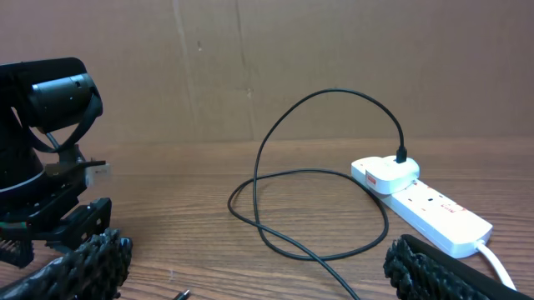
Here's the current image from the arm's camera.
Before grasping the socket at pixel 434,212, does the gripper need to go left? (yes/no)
no
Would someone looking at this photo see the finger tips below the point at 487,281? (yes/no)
no
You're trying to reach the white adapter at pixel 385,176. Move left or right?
right
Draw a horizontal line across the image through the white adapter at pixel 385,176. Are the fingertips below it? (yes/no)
yes
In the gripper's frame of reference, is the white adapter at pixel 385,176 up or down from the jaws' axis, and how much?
down 11.6 centimetres
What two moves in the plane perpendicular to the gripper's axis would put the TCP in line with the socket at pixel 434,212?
right 20.6 centimetres / down 13.6 centimetres
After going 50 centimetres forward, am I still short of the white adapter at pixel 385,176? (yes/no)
no
